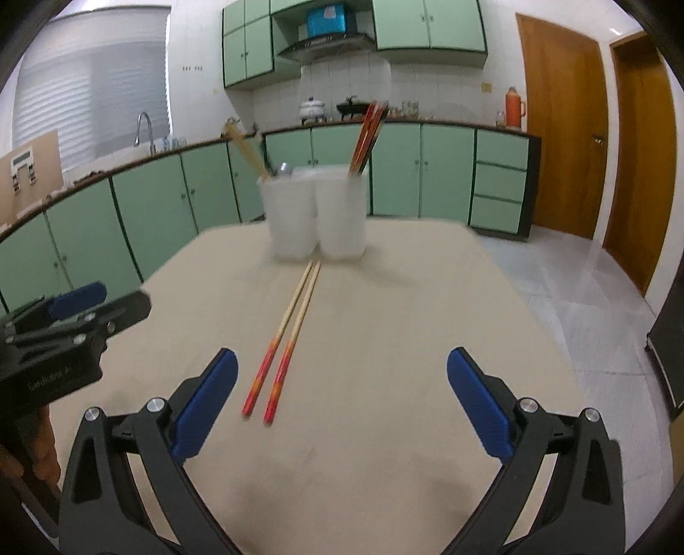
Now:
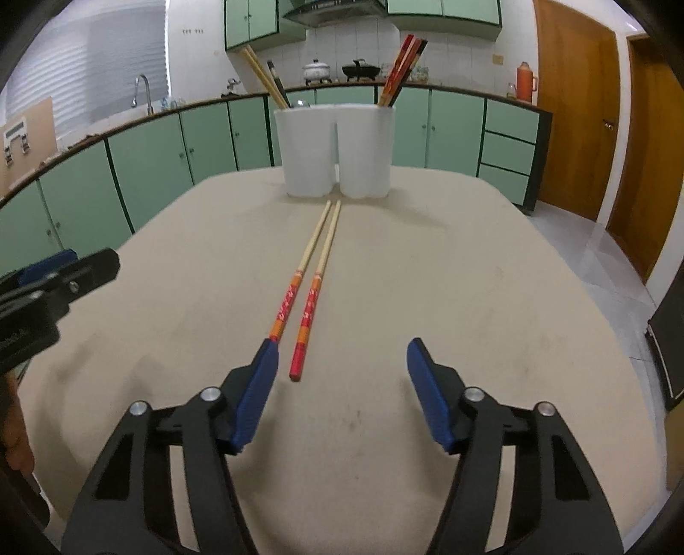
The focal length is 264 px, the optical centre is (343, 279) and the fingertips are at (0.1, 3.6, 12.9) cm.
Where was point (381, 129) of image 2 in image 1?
[352, 198]
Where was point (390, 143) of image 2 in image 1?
[363, 206]
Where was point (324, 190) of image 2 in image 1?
[306, 251]
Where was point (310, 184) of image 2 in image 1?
[293, 247]
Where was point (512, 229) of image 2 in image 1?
[477, 278]
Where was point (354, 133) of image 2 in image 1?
[329, 201]
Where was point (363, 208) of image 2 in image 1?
[339, 270]
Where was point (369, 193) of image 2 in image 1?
[346, 253]
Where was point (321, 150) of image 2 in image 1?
[301, 218]
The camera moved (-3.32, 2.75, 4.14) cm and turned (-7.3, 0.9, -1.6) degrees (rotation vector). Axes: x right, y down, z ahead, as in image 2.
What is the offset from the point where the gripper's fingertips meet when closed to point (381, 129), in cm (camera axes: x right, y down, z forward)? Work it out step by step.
Match in image 1: (352, 198)
Lens distortion: too large to triangulate
Depth by eye ≈ 27.0 cm
Right of the camera ≈ 4.5 cm
Down from the camera ≈ -17.6 cm
From the fingertips = (right, down, depth) − fingertips = (4.5, -17.6, 27.0) − (0.1, 3.6, 12.9) = (4.4, -21.2, 14.1) cm
Between the fingers? no
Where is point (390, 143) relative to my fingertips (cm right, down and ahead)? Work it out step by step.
Match in image 1: (363, 206)
Lens distortion: too large to triangulate
Depth by eye ≈ 28.9 cm
Right of the camera ≈ 5.8 cm
Down from the camera ≈ -16.8 cm
From the fingertips = (right, down, depth) − fingertips = (5.8, -16.8, 28.9) − (0.1, 3.6, 12.9) = (5.7, -20.4, 16.0) cm
Between the fingers? no
